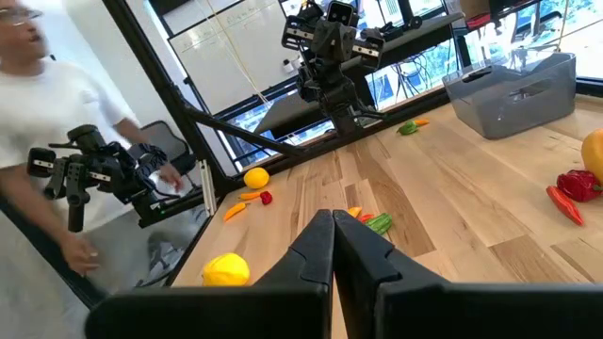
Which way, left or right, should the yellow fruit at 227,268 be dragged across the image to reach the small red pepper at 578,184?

right

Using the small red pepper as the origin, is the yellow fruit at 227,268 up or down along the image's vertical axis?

down

